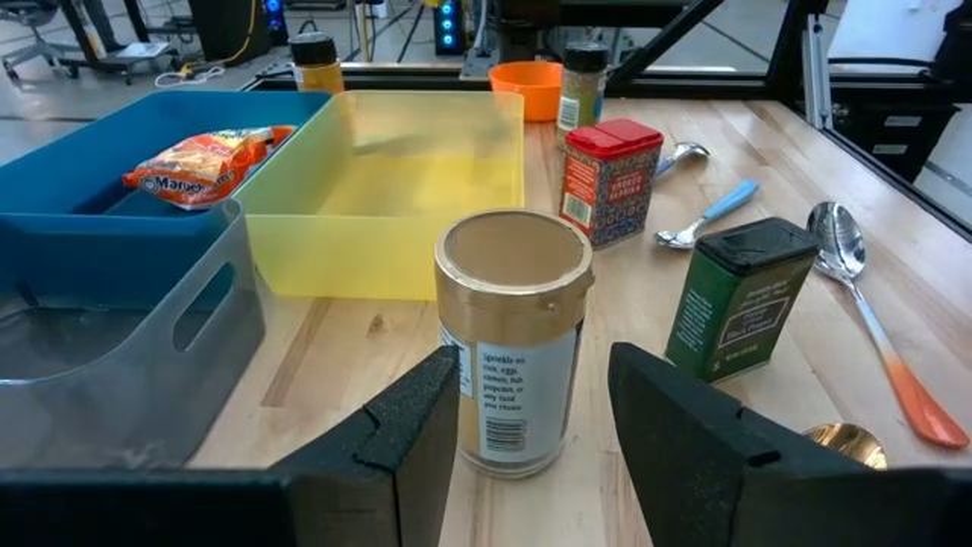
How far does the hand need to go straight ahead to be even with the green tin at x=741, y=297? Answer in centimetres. Close to 12.4 centimetres.
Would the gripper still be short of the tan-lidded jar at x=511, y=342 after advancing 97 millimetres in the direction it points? No.
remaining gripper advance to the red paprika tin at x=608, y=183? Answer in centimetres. The red paprika tin at x=608, y=183: 25.7 centimetres.
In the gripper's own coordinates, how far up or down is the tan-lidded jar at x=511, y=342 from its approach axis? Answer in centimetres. The TCP, moving up or down in the tool frame to center on the tan-lidded jar at x=511, y=342, needs to go 2.5 centimetres down.
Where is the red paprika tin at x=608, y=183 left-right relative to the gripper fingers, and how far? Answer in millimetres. Roughly 73 millimetres right for the red paprika tin at x=608, y=183.
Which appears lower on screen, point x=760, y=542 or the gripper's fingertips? In the photo, point x=760, y=542 appears lower than the gripper's fingertips.
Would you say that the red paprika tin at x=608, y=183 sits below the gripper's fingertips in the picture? No.
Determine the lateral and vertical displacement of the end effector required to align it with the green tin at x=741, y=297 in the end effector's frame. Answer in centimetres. The alignment correction needed for the green tin at x=741, y=297 in the tool frame is 11.1 centimetres right and 3.4 centimetres down.
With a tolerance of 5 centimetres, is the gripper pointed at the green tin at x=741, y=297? No.
